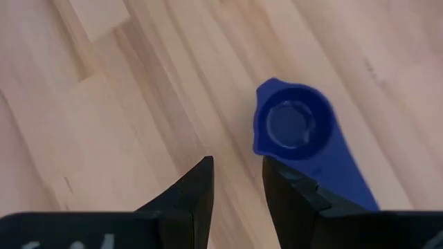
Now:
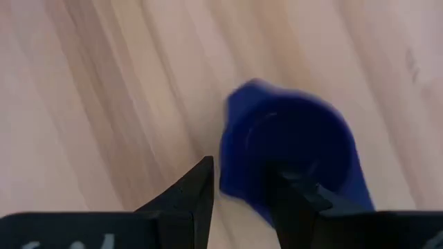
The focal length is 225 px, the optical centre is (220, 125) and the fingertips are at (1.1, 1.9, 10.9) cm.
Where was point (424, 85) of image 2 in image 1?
[383, 83]
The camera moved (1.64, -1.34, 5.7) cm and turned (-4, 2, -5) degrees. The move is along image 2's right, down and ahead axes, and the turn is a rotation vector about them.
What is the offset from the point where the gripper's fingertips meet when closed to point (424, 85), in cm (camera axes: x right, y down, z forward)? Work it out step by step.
Same point in image 1: (383, 83)
Lens distortion: small
With the camera's turn undone = (383, 83) rotated by (4, -2, 5) degrees = (377, 82)
Disparity in x = 377 - 424 = -47 px
Pixels from centre = 377 - 220 = 157 px
Depth = (focal length × move right - pixels from centre × move ahead) / disparity = (225 × 1.64 - 157 × 5.7) / (-47) = (369 - 894.9) / (-47) = -525.9 / (-47) = 11.2 cm
Right of the camera = (x - centre x) × depth / focal length = (424 - 220) × 11.2 / 225 = 10.2 cm
Down from the camera = (y - centre y) × depth / focal length = (85 - 125) × 11.2 / 225 = -2.0 cm
Offset = (right, down, depth) - fingertips = (10.2, -2.0, 11.2) - (1.1, 1.9, 10.9) = (9.1, -3.9, 0.3) cm
If I closed now, would that point be between the fingertips? no
